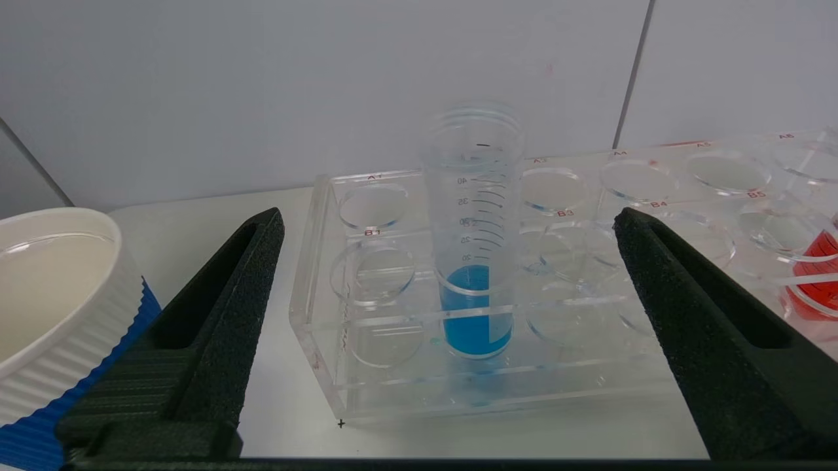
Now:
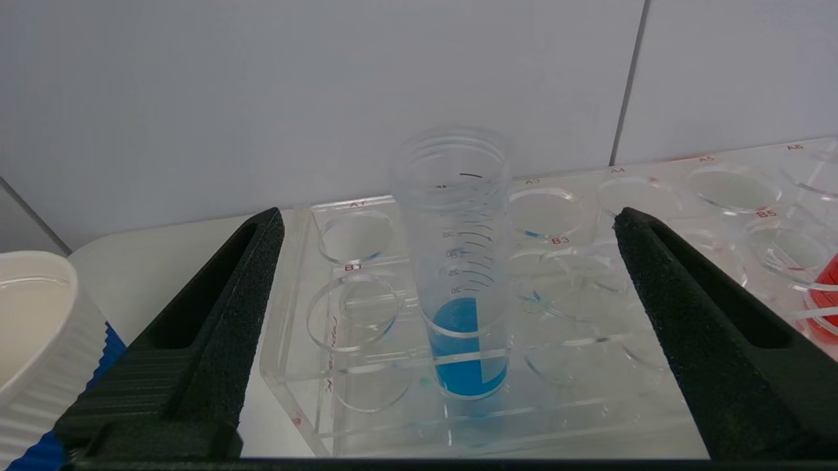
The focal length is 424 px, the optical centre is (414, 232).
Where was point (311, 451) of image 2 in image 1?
[327, 402]
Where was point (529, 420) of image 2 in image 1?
[531, 379]
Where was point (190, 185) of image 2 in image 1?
[207, 156]
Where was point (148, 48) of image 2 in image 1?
[173, 20]
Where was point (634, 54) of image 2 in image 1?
[640, 41]
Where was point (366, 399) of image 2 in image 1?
[379, 358]
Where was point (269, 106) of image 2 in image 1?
[287, 81]
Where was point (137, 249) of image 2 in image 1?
[153, 217]
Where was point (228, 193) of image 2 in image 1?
[243, 166]
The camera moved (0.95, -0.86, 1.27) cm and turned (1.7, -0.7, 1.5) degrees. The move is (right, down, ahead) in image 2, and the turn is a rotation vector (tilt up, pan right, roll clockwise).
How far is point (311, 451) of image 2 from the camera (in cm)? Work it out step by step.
Match in image 1: (327, 402)
Lens distortion: small
Without the rotation = (327, 402) rotated by (-1.7, 0.7, -1.5) degrees = (336, 419)
Disparity in y = 419 - 451 = -32 px
Pixels from centre = 419 - 232 = 187 px
Depth = (focal length * move down - pixels from centre * move ahead) / disparity = (424 * (-0.86) - 187 * 1.27) / (-32) = (-364.64 - 237.49) / (-32) = -602.13 / (-32) = 18.8 cm
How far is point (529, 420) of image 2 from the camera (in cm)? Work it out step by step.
Match in image 1: (531, 379)
Lens distortion: small
Without the rotation = (531, 379) rotated by (-1.7, 0.7, -1.5) degrees = (542, 391)
Disparity in y = 391 - 420 = -29 px
Pixels from centre = 391 - 232 = 159 px
Depth = (focal length * move down - pixels from centre * move ahead) / disparity = (424 * (-0.86) - 159 * 1.27) / (-29) = (-364.64 - 201.93) / (-29) = -566.57 / (-29) = 19.5 cm
